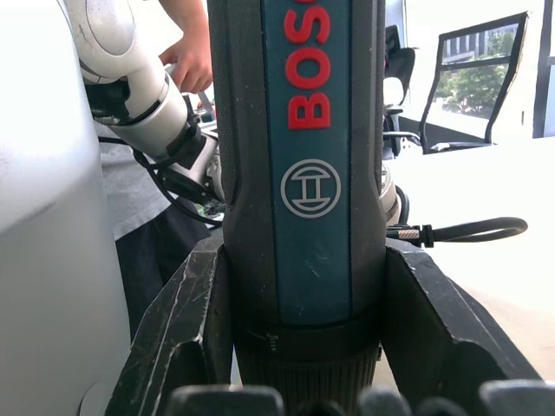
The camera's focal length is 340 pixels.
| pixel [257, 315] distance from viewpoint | 3.0 inches. |
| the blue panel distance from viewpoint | 2.6 inches. |
